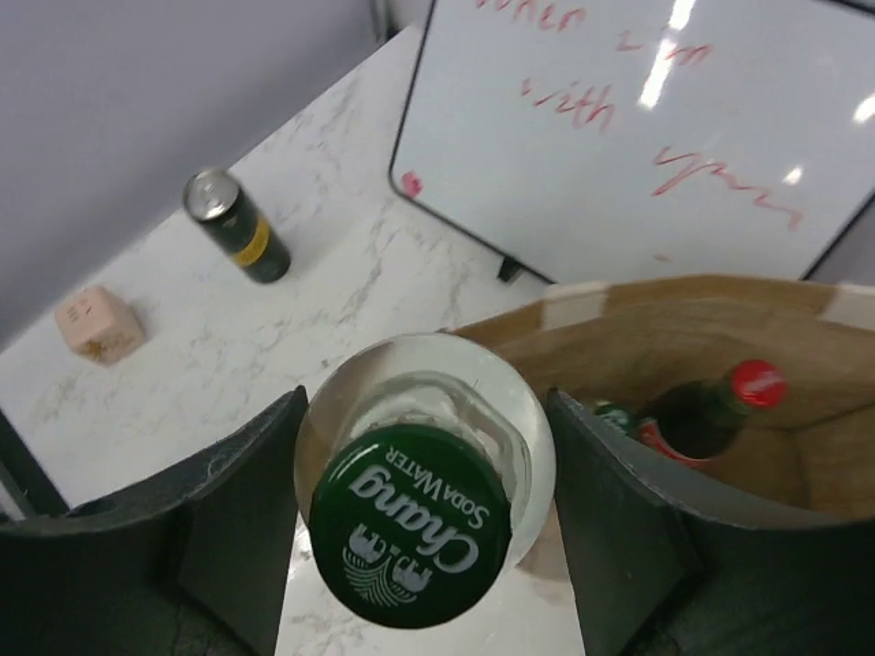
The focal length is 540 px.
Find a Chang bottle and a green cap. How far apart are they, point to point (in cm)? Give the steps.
Chang bottle: at (427, 458), depth ≈ 9.6 cm
Green cap: at (412, 509), depth ≈ 9.4 cm
Difference in the image plane ≈ 0.9 cm
Depth difference = 9.6 - 9.4 = 0.2 cm
Distance = √(difference in the image plane² + depth difference²) = √(0.9² + 0.2²) = 0.9 cm
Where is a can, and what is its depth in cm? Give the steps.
Location: (216, 201)
Edges: (218, 244), (256, 208)
Apparent size = √((256 - 218)² + (244 - 208)²) = 52 px
True size ≈ 5.0 cm
Distance = focal length · true size / apparent size = 540 · 5.0 / 52 = 51.9 cm
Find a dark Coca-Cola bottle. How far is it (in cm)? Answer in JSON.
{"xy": [691, 422], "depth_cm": 34.4}
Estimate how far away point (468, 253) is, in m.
0.61
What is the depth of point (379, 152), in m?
0.67
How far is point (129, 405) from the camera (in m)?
0.57
